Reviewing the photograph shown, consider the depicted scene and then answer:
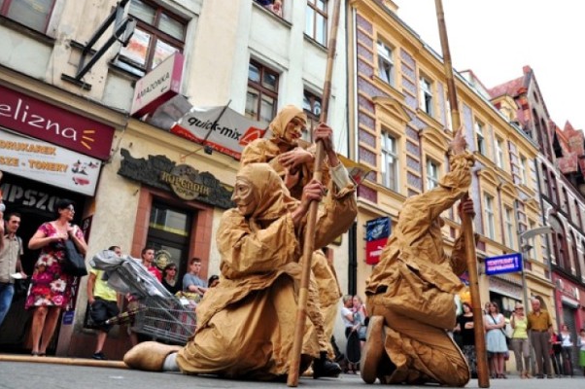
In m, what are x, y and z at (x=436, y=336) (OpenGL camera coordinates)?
(1.15, -1.13, -3.67)

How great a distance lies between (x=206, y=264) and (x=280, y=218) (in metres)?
5.91

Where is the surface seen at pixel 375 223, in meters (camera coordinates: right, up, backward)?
(2.12, -0.73, -11.76)

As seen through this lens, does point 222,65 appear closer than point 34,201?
No

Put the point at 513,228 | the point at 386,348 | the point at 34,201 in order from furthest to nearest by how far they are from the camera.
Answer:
the point at 513,228, the point at 34,201, the point at 386,348

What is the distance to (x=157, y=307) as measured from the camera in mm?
5345

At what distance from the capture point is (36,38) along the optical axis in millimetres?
7081

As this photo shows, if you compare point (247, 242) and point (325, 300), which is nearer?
point (247, 242)

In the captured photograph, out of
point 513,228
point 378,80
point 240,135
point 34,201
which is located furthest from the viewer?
point 513,228

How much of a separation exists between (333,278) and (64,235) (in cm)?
320

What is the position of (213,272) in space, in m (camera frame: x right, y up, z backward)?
(-1.46, -1.44, -8.49)

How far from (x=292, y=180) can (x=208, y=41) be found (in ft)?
22.3

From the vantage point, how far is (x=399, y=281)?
12.3ft

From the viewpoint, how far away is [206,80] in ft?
30.2

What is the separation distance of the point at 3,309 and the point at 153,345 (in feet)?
8.56

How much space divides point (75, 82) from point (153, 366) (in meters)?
5.60

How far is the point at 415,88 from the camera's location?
1610cm

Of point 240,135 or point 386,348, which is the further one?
point 240,135

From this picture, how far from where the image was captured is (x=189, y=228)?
8607 mm

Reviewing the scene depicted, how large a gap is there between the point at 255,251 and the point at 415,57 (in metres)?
15.7

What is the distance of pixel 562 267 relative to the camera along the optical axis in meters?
23.6

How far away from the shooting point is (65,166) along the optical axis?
22.5 ft

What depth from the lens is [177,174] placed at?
324 inches
